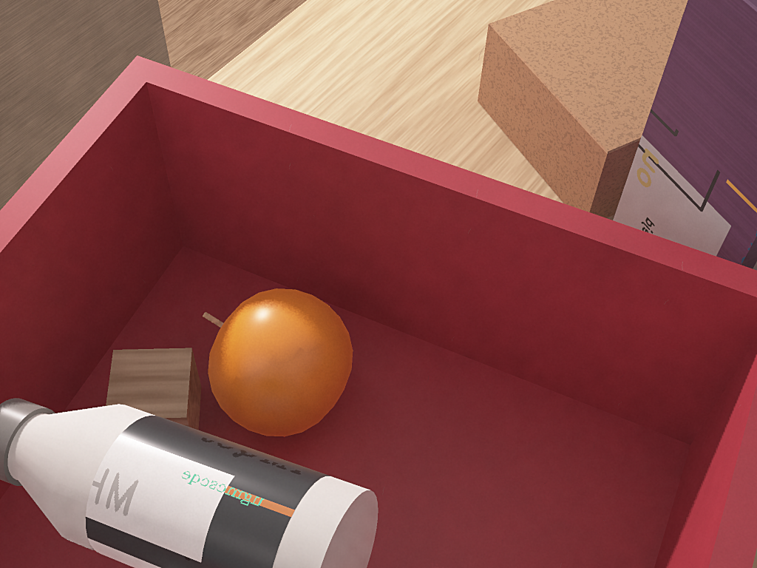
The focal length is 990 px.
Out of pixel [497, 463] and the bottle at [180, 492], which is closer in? The bottle at [180, 492].
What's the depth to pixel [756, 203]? About 37.3 cm.
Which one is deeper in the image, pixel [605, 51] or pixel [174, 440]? Pixel [605, 51].
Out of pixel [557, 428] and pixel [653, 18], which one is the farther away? Pixel [653, 18].
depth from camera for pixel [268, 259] About 50.1 cm.
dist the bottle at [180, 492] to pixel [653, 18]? About 38.6 cm.
